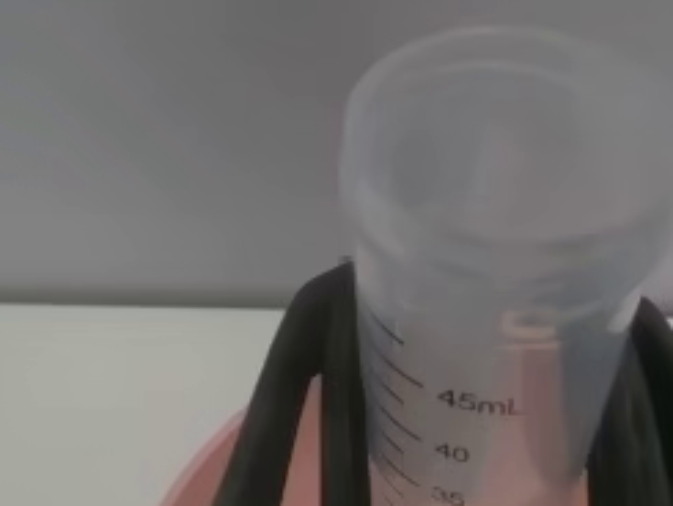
Operator: I want to know how far the spot at pixel x=218, y=400 is from the camera.
A) 486 mm
B) 311 mm
C) 199 mm
D) 761 mm
Robot: B) 311 mm
Operator: Which of the spot at pixel x=182, y=130 and the spot at pixel x=157, y=386 is at the front, depth-wise?
A) the spot at pixel x=157, y=386
B) the spot at pixel x=182, y=130
Robot: B) the spot at pixel x=182, y=130
Operator: Which is nearer to us in this shot, the spot at pixel x=341, y=435 or the spot at pixel x=89, y=152?
A) the spot at pixel x=89, y=152
B) the spot at pixel x=341, y=435
Robot: B) the spot at pixel x=341, y=435
Operator: If you measured straight from the spot at pixel x=504, y=364 to the spot at pixel x=182, y=130 with a ruler, what would you get?
A) 192 mm
B) 120 mm
Robot: A) 192 mm
Operator: what is distance of the spot at pixel x=504, y=364 to the camera
A) 45 mm
B) 96 mm
Robot: B) 96 mm
Operator: Compute the depth of the spot at pixel x=138, y=4 in camera coordinates.
A) 168 mm
B) 238 mm
Robot: B) 238 mm
